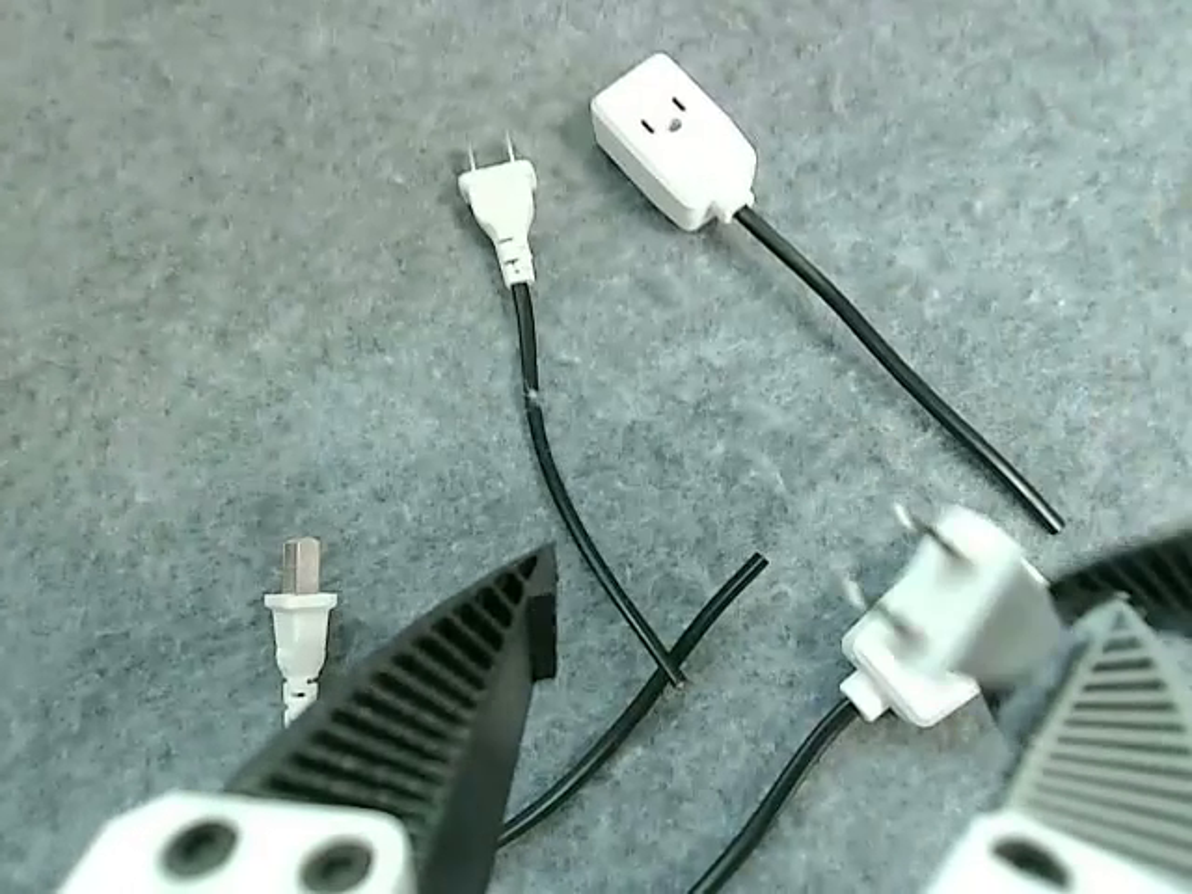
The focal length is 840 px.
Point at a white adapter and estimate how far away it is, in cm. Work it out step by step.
Pixel: (663, 131)
Endpoints: (617, 81), (737, 209)
Apparent size = √((737 - 617)² + (209 - 81)²) = 175 px
Actual size ≈ 5.4 cm
Distance from the camera = focal length × actual size / apparent size = 840 × 5.4 / 175 = 25.9 cm
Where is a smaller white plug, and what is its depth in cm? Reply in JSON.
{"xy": [300, 609], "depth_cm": 22.6}
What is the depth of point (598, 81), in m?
0.279
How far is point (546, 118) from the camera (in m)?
0.277
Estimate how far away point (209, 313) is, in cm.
27.0
